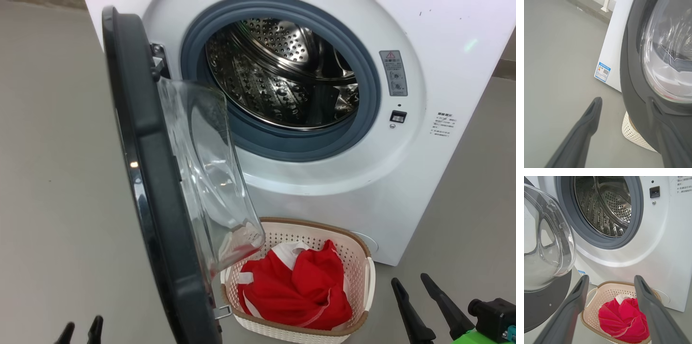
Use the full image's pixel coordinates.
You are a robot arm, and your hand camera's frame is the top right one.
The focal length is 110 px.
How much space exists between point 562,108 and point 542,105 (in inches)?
3.39

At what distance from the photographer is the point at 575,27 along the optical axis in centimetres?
100.8

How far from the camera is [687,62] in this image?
444 mm

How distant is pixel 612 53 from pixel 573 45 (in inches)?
17.43

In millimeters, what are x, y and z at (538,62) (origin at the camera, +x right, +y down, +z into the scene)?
(-389, -123, 682)

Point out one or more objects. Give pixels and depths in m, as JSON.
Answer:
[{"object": "basket", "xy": [635, 135], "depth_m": 0.452}, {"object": "blue sticker", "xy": [602, 71], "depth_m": 0.652}]

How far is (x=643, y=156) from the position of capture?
1.637 feet

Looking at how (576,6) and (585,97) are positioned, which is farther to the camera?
(576,6)

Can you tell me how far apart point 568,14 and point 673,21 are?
1031mm

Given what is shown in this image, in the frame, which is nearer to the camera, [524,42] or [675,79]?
[675,79]

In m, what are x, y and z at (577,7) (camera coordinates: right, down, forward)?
(-0.334, -0.824, 1.243)

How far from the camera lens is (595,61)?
31.81 inches

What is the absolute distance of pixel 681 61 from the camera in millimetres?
454

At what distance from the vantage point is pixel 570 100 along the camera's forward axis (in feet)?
1.94

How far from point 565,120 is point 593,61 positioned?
1.406ft

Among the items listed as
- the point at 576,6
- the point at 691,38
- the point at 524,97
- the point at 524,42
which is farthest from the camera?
the point at 576,6

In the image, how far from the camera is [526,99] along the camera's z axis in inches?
21.13

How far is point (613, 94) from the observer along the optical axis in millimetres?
681
